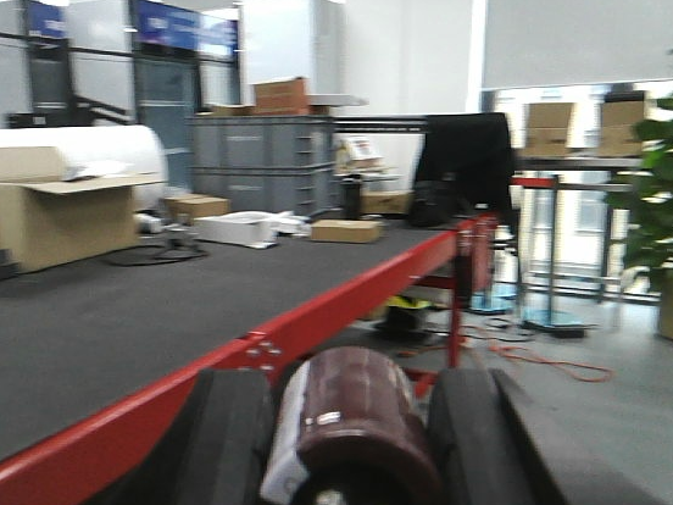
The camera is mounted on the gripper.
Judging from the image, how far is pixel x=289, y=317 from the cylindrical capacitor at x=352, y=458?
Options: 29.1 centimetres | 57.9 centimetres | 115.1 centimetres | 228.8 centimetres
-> 115.1 centimetres
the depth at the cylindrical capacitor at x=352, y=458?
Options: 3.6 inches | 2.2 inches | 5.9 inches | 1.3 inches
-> 3.6 inches
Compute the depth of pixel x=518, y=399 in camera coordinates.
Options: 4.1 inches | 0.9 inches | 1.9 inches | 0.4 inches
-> 4.1 inches
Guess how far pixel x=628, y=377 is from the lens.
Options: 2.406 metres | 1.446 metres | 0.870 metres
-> 2.406 metres
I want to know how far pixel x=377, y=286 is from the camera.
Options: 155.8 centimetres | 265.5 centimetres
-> 155.8 centimetres
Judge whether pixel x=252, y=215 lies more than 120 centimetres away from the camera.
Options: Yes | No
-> Yes
